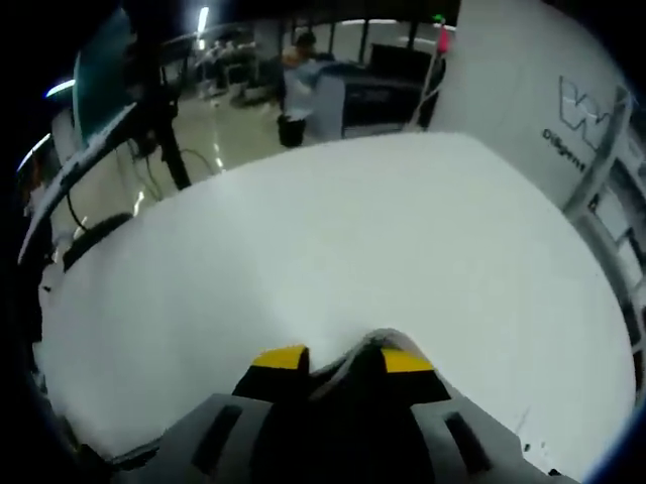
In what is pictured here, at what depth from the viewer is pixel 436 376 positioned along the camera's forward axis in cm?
7.3

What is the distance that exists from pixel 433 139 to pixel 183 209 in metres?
0.500

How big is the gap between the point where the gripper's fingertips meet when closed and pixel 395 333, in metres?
0.034

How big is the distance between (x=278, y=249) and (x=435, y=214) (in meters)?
0.184

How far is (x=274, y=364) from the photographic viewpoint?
0.267ft

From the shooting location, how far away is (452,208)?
0.251 metres

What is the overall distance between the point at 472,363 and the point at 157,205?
15.68 inches

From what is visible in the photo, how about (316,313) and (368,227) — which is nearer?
(316,313)

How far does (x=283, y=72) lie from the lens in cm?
157.9

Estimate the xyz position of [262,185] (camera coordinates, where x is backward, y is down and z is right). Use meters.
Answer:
(-0.242, -0.083, -0.091)

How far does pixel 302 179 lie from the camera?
9.93 inches

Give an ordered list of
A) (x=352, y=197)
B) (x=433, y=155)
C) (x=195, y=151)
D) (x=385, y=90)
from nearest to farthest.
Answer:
(x=352, y=197), (x=433, y=155), (x=385, y=90), (x=195, y=151)

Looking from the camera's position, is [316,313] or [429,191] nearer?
[316,313]

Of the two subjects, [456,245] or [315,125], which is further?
[315,125]

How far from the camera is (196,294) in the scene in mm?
151

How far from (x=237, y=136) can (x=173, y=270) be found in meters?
2.352

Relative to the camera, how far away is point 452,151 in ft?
1.256

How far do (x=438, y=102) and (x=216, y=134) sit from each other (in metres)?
2.502

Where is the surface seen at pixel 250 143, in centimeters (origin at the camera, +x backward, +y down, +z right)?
(-178.6, -107.1, -85.4)

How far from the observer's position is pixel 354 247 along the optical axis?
196 mm

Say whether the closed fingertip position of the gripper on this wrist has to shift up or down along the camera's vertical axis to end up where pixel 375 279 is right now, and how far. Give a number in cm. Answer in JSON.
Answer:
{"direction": "up", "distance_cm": 3.2}

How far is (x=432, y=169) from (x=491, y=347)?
0.278 m

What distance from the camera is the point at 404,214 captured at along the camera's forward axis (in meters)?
0.231

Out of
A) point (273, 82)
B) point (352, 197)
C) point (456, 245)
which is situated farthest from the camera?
point (273, 82)

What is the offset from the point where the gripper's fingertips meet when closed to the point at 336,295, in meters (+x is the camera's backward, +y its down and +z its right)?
(-0.038, -0.021, -0.012)

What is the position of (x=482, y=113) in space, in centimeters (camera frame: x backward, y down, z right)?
(-136.7, -133.4, 138.9)

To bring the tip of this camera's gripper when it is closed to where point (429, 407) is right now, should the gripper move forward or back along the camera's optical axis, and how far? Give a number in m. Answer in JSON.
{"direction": "back", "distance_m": 0.072}
